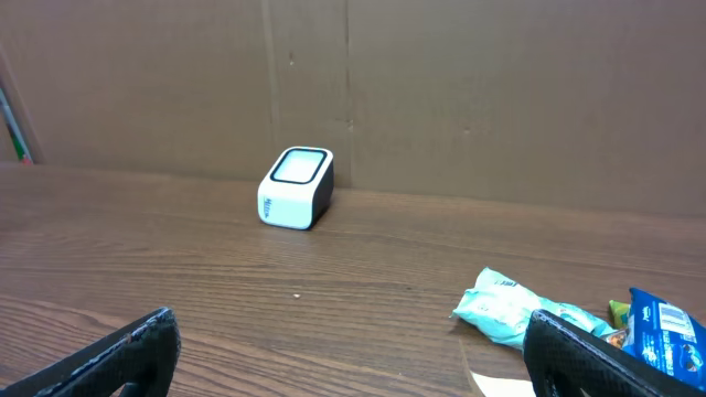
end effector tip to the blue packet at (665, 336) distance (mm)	262
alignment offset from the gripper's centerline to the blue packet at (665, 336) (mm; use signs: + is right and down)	(211, 113)
